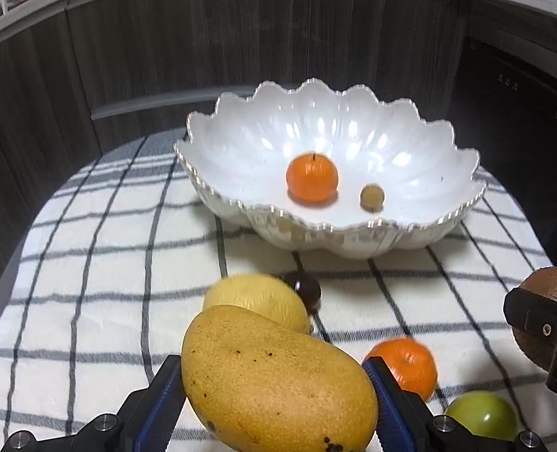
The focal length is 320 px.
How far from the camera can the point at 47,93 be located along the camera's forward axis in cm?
66.1

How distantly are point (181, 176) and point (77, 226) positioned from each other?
12.8 centimetres

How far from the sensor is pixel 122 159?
38.6cm

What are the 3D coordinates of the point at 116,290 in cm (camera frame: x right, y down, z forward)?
(-12.9, 4.7, 22.5)

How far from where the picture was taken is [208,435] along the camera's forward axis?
14.7cm

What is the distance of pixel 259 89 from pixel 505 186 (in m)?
0.575

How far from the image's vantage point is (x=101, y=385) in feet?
0.541

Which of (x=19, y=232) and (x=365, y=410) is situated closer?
(x=365, y=410)

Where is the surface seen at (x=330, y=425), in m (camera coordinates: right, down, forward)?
(0.015, 0.055, 0.075)

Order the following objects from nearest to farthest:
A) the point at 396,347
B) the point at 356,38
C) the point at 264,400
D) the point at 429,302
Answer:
the point at 264,400
the point at 396,347
the point at 429,302
the point at 356,38

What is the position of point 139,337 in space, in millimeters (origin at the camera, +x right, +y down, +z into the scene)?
(-97, 74, 194)

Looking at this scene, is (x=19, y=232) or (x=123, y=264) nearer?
(x=123, y=264)

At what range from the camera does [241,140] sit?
34.9cm

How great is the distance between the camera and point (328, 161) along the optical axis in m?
0.287

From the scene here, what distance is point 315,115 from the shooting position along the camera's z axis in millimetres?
387

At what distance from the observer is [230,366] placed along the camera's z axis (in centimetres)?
9.0

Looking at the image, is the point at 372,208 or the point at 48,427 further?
the point at 372,208

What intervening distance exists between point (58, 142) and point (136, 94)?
0.298m

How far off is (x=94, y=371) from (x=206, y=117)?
0.857 feet

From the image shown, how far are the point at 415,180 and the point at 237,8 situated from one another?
1.986ft

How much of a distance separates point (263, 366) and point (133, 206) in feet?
0.883

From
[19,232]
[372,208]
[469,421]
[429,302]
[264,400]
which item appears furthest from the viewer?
[19,232]

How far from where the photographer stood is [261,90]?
1.222 ft
